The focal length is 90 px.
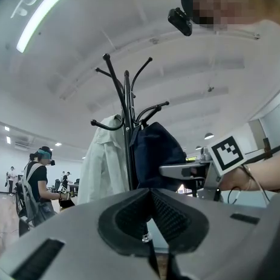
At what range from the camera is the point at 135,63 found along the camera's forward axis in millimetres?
1863

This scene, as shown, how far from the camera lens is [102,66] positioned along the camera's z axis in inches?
67.32

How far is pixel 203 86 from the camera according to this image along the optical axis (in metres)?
2.504

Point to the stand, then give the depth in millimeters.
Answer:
(127, 139), 312 millimeters

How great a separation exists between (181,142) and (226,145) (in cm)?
575.4

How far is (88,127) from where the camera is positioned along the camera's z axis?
3.671 metres

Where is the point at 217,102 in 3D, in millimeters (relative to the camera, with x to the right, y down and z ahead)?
(3417, -1706, 3076)

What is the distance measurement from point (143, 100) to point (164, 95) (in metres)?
0.779

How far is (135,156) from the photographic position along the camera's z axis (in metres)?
0.224

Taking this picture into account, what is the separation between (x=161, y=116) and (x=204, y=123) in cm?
254.0

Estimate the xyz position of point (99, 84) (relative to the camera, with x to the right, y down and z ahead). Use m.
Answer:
(-1.146, -1.546, 2.245)

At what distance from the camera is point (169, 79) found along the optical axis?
234.0 centimetres

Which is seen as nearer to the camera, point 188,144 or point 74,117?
point 74,117

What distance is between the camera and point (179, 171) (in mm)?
195

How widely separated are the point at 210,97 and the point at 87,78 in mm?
4295

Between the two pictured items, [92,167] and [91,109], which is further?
[91,109]

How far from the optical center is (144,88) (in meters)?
2.665

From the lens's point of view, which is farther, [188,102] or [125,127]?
[188,102]
